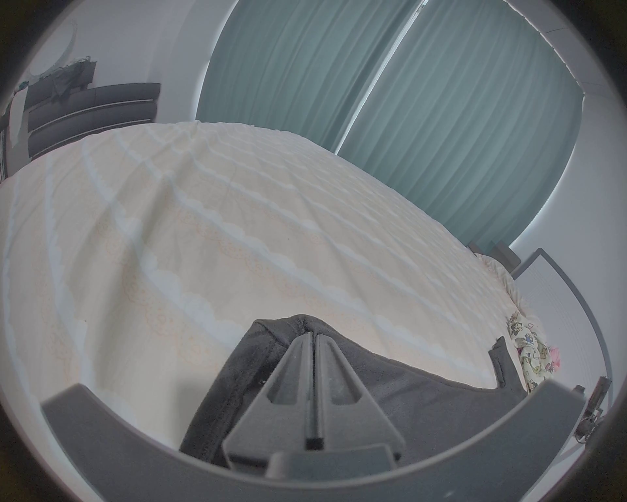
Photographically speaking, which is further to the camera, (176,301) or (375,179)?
(375,179)

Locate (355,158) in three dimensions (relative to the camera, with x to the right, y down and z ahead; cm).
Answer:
(32.8, -71.1, 118.6)

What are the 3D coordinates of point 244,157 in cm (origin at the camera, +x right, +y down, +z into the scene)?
(-14.0, -19.2, 30.8)

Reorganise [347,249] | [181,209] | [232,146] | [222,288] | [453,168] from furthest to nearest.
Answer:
1. [453,168]
2. [232,146]
3. [347,249]
4. [181,209]
5. [222,288]

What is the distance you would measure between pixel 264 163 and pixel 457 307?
46.9cm

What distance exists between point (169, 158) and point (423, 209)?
1.517 m

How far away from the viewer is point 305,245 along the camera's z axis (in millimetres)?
186

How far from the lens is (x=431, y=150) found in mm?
960

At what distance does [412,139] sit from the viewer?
38.18 inches

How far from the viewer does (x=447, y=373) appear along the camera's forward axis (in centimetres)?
13.1

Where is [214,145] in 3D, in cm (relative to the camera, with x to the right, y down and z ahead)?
(-21.0, -22.5, 29.5)

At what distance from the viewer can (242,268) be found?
0.131 meters

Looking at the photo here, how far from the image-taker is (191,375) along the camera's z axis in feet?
0.217

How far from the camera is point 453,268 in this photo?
39.1 cm

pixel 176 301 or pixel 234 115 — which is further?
pixel 234 115

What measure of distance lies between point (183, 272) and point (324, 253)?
13.7 centimetres

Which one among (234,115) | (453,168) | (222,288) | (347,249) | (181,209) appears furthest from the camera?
(234,115)

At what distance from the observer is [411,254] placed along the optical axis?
0.305 meters

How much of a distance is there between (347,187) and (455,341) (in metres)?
0.414

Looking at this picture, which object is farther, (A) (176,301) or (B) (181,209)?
(B) (181,209)

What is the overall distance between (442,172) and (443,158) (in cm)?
10.5

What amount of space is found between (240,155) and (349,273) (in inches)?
12.43

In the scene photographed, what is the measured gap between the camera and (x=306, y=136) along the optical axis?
1.210 metres
